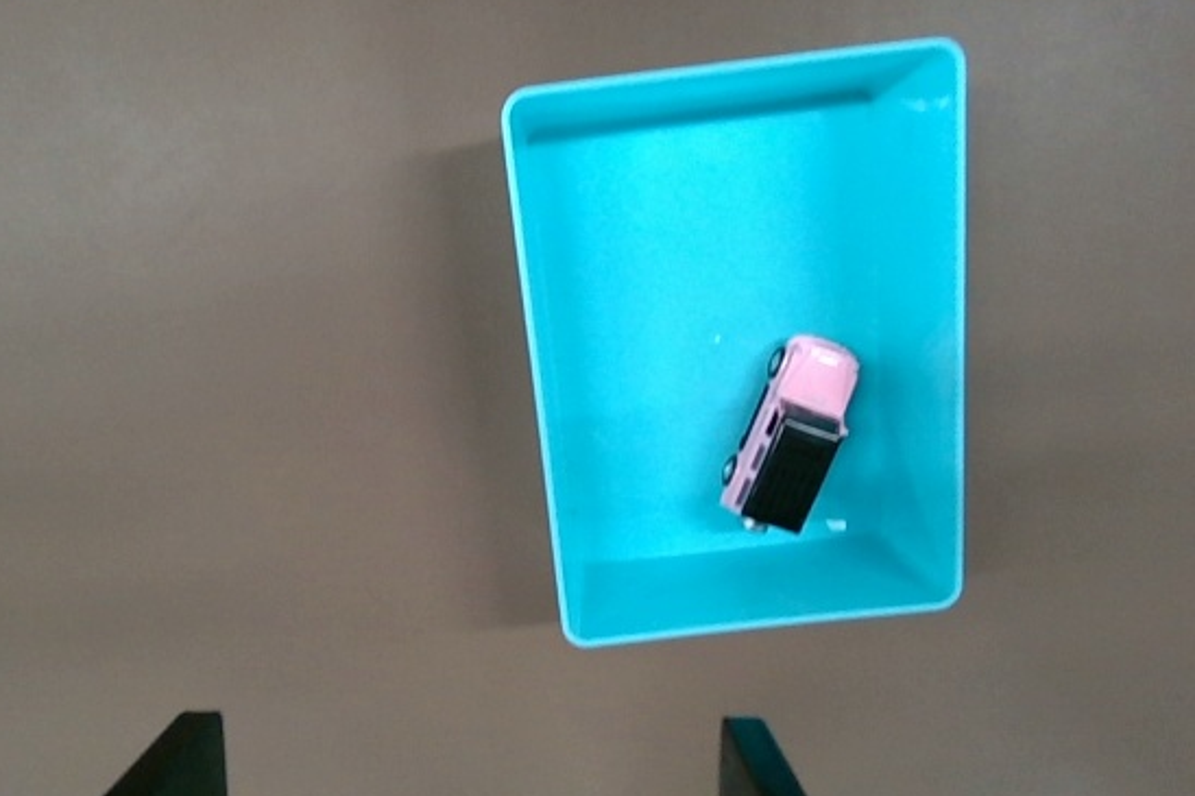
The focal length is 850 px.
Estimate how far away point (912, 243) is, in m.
0.461
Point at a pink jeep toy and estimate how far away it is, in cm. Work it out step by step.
Pixel: (773, 478)
Endpoints: (751, 529), (831, 342)
Apparent span = sqrt((831 - 751)^2 + (529 - 342)^2) = 203 px
True span ≈ 11.8 cm
Depth = focal length * true span / apparent span = 850 * 11.8 / 203 = 49.4 cm
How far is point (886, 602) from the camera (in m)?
0.463
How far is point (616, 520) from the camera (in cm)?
54.8
